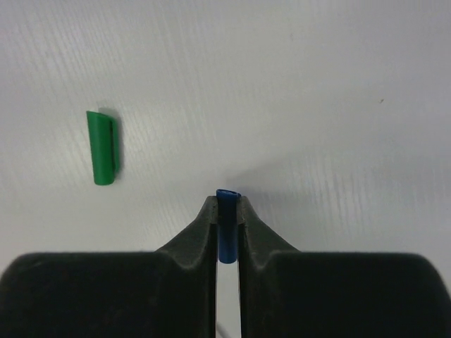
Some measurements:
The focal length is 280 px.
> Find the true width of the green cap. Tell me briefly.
Roughly 1.5 cm.
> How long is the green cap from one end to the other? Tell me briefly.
About 4.0 cm.
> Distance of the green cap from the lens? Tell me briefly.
15.0 cm.
